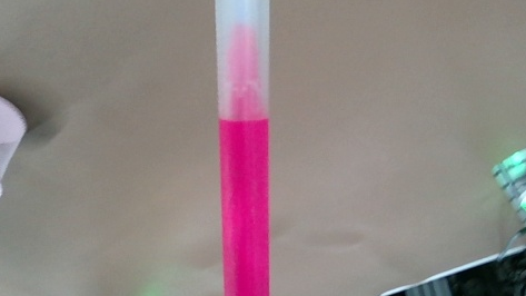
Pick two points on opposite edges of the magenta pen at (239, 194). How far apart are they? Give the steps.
Actual size ≈ 1.5 cm
Edge pixels: (221, 194), (270, 194)
Size in pixels = 270 - 221 = 49 px
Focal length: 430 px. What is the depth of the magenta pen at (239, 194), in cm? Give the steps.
Depth = focal length · actual size / size in pixels = 430 · 1.5 / 49 = 13.2 cm
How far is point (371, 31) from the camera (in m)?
0.428
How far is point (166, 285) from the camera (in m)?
0.844
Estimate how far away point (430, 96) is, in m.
0.495
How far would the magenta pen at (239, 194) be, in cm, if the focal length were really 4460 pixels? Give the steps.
Depth = focal length · actual size / size in pixels = 4460 · 1.5 / 49 = 136.5 cm
